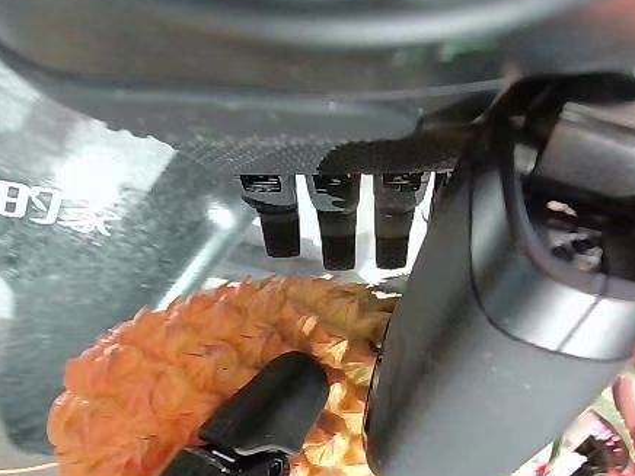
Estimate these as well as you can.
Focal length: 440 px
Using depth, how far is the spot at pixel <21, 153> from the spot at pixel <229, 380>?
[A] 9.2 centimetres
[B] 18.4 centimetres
B
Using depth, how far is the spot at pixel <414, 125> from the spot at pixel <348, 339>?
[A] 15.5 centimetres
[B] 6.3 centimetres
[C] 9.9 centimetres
C
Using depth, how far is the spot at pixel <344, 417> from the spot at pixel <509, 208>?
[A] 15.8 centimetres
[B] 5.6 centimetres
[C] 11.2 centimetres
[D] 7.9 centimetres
C
